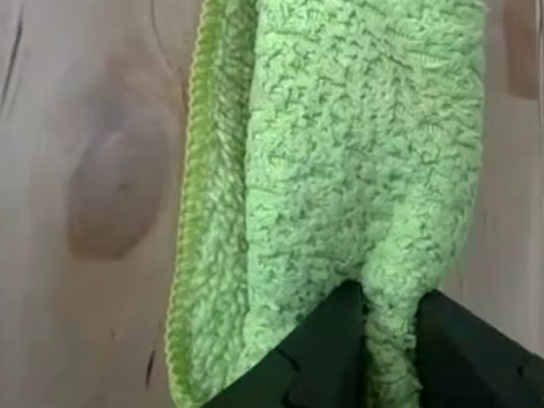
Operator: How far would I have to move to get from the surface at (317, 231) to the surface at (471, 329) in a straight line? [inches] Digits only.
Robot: 1.4
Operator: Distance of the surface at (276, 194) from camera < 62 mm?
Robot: nope
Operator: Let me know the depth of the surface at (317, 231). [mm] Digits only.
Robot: 102
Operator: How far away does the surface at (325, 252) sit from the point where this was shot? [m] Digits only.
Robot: 0.102
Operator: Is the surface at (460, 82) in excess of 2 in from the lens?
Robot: yep
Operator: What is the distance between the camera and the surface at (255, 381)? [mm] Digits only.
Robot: 66
